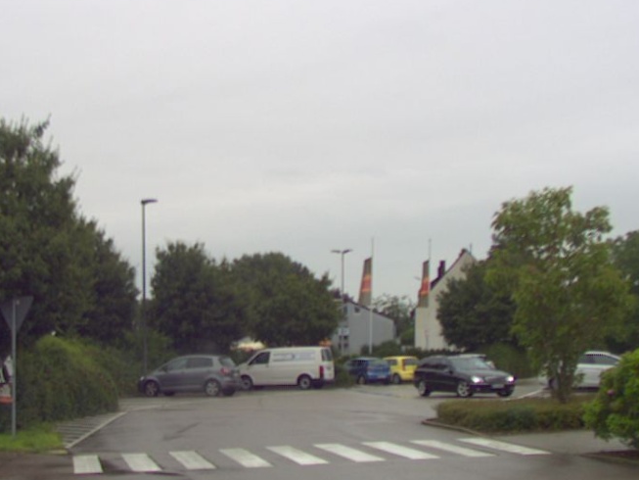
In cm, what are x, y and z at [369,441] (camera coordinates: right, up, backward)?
(83, -327, -1667)

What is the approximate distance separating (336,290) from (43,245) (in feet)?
116

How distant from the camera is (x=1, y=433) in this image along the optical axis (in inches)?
737

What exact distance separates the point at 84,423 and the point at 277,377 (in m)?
23.8

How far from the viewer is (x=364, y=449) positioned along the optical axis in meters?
15.6

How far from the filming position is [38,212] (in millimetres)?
18900

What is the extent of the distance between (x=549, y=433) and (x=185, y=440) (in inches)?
249

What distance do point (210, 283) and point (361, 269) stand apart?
33.6 metres

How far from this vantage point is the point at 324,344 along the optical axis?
2072 inches

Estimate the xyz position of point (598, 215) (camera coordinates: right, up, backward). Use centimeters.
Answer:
(498, 37, -1965)

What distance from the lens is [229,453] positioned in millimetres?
15339

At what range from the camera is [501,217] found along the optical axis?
63.2 ft

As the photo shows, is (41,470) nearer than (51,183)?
Yes

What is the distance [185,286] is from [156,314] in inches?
76.8

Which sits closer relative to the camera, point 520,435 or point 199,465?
point 199,465

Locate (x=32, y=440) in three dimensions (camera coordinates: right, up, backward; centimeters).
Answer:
(-534, -361, -1756)

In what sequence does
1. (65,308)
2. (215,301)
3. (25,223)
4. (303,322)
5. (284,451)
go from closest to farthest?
(284,451), (25,223), (65,308), (215,301), (303,322)

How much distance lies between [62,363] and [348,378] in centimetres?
2786

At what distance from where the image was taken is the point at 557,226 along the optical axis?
18.8 m

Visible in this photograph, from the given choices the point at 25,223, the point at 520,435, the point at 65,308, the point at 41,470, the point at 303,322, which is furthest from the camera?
the point at 303,322

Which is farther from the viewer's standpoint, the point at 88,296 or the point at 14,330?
the point at 88,296

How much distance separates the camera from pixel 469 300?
60.4m

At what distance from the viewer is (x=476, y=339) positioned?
5954 centimetres
